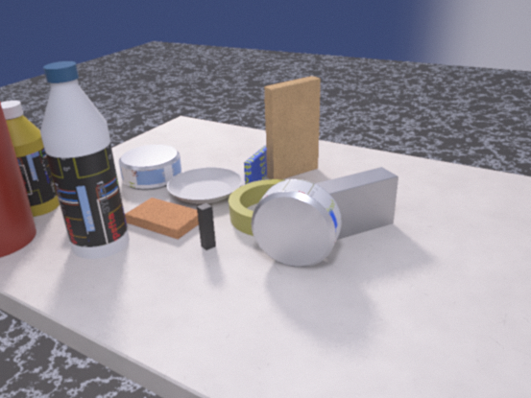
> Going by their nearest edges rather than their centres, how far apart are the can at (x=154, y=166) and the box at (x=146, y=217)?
approx. 4.5 cm
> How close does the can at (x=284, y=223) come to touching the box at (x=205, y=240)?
approx. 4.8 cm
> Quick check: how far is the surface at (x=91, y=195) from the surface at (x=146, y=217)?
approx. 9.6 cm
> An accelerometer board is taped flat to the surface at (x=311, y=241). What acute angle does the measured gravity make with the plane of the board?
approx. 0 degrees
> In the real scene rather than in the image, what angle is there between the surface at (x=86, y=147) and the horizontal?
approx. 90 degrees
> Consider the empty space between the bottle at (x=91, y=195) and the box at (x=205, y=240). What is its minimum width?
approx. 8.5 cm
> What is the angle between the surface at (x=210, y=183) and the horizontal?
approx. 2 degrees
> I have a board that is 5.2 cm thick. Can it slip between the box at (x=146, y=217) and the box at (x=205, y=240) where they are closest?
nope
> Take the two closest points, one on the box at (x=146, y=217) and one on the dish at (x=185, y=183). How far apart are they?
approx. 1.2 cm
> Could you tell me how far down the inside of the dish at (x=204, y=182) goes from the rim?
approx. 1.3 cm
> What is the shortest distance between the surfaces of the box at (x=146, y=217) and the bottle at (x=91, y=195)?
approx. 1.5 cm
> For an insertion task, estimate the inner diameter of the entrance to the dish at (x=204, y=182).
approx. 9.5 cm
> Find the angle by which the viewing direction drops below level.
approx. 27 degrees
